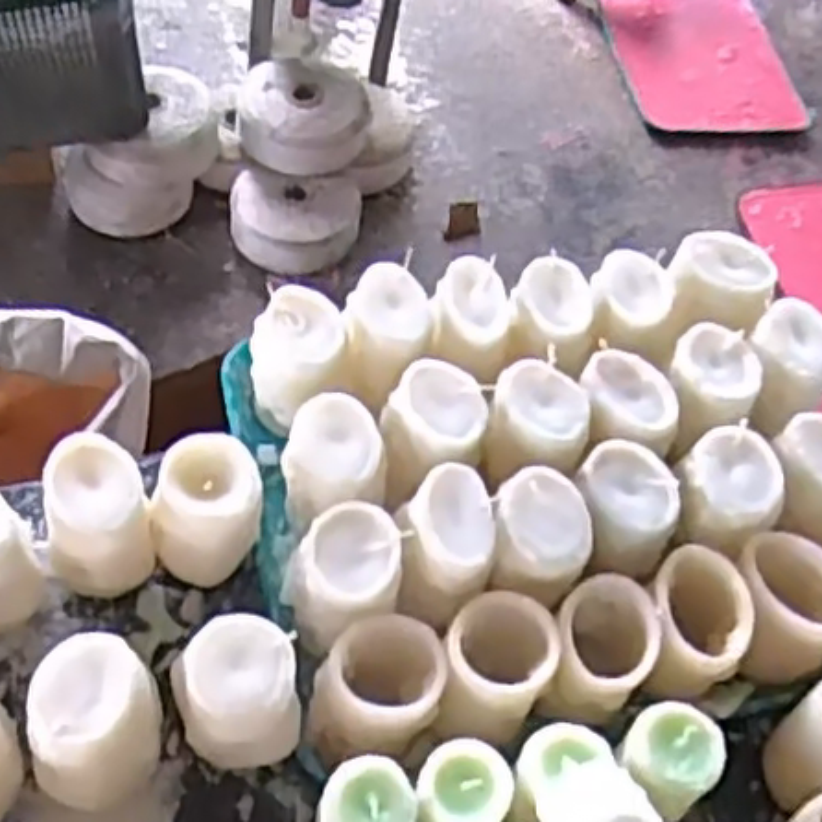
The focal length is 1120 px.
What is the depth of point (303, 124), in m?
1.805
